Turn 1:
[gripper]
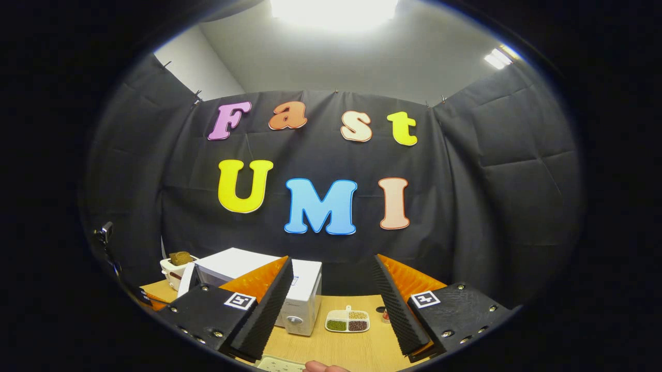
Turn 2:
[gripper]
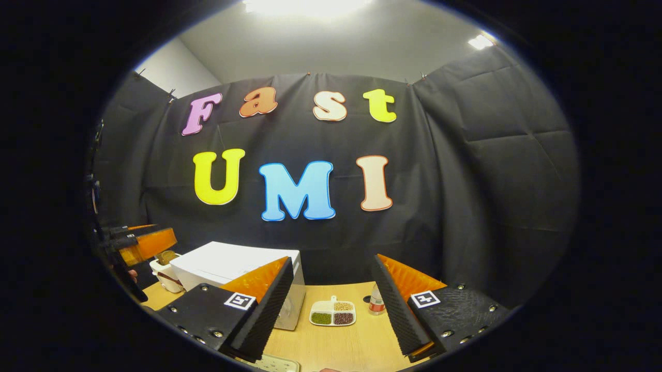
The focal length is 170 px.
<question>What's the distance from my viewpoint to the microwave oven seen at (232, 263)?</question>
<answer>391 mm.</answer>
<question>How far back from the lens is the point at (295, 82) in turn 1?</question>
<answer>1847 mm.</answer>
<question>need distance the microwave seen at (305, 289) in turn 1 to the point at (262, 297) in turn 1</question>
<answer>365 mm.</answer>
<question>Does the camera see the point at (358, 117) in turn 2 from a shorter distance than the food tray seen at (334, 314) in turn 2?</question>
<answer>Nope.</answer>
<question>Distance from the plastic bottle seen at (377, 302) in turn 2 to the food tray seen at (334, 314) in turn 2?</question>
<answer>166 mm.</answer>
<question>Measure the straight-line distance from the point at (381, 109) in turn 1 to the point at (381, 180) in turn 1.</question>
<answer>531 mm.</answer>
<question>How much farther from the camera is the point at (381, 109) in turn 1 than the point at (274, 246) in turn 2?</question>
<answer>192 mm.</answer>
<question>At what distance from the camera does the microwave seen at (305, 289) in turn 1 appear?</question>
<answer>361 mm.</answer>
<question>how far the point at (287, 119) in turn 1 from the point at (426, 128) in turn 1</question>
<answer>842 mm.</answer>
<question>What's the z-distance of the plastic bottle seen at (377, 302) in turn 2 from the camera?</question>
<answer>380 mm.</answer>
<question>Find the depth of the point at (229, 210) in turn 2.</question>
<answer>670 mm.</answer>
